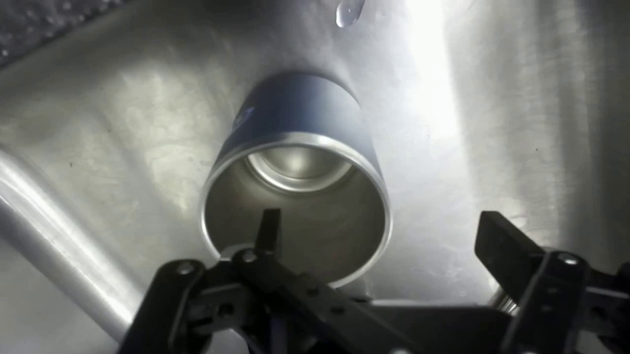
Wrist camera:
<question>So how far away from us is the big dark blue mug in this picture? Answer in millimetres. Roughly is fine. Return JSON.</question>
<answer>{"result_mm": 175}</answer>
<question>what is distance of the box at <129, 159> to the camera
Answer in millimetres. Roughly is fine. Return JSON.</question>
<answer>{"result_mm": null}</answer>
